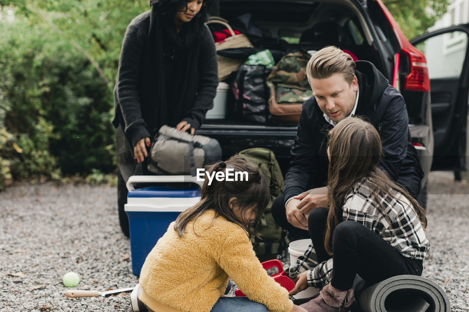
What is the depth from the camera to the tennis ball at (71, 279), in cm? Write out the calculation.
Opposite edges: (62, 279), (79, 279)
True size parallel to the image plane ≈ 9.8 cm
Size in the image = 79 - 62 = 17 px
Focal length ≈ 470 px
Distance from the camera = focal length * true size / size in the image = 470 * 9.8 / 17 = 270.9 cm
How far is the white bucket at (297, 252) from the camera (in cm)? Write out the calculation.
Opposite edges: (299, 239), (306, 298)
True size parallel to the image plane ≈ 31.6 cm
Size in the image = sqrt((306 - 299)^2 + (298 - 239)^2) = 59 px
Distance from the camera = focal length * true size / size in the image = 470 * 31.6 / 59 = 251.7 cm
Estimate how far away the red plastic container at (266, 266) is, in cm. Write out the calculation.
Opposite edges: (234, 291), (295, 284)
True size parallel to the image plane ≈ 31.1 cm
Size in the image = sqrt((295 - 234)^2 + (291 - 284)^2) = 61 px
Distance from the camera = focal length * true size / size in the image = 470 * 31.1 / 61 = 239.6 cm
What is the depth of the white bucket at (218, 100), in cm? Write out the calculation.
Opposite edges: (227, 83), (212, 119)
True size parallel to the image plane ≈ 31.1 cm
Size in the image = sqrt((227 - 212)^2 + (119 - 83)^2) = 39 px
Distance from the camera = focal length * true size / size in the image = 470 * 31.1 / 39 = 374.8 cm
